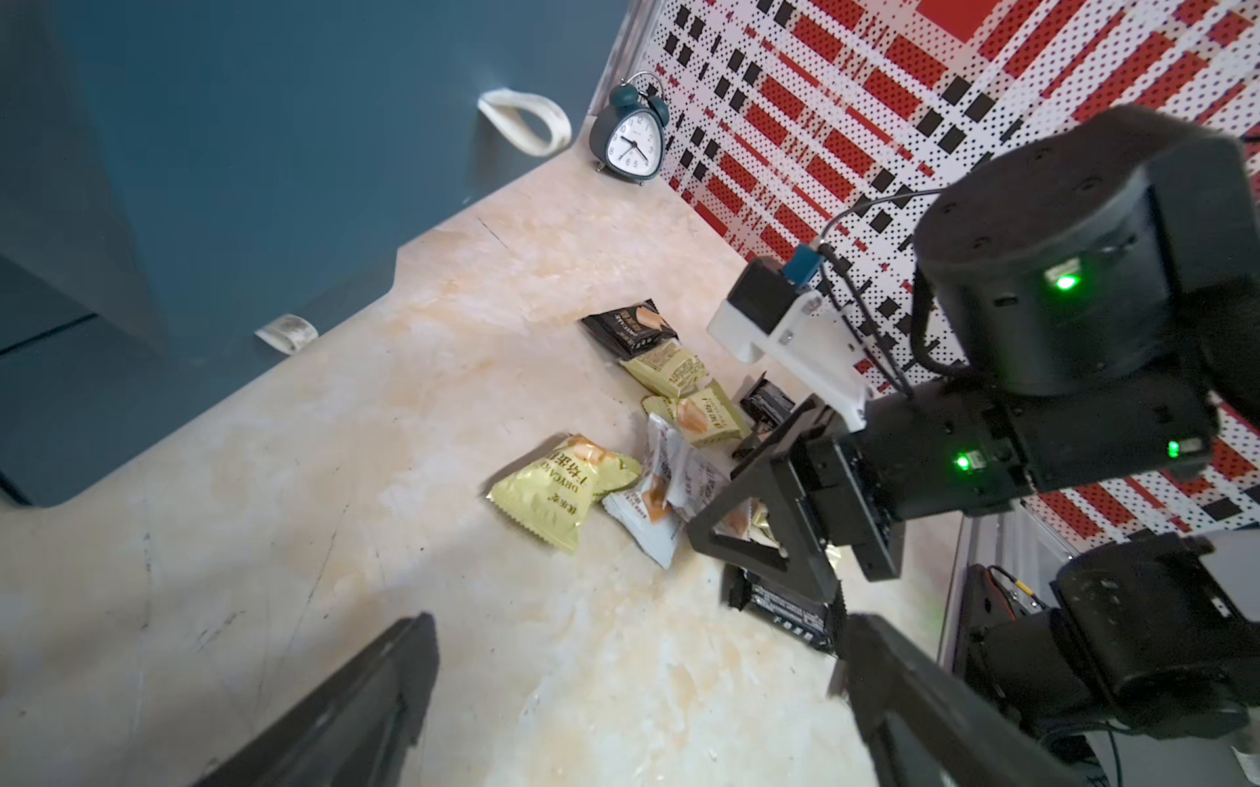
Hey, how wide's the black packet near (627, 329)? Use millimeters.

About 43 mm

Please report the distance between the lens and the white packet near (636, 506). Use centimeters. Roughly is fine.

About 27 cm

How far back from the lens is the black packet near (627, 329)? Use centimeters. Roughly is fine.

About 37 cm

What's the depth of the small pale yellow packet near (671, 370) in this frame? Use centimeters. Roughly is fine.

About 35 cm

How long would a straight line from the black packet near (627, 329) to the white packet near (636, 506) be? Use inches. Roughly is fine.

About 6 in

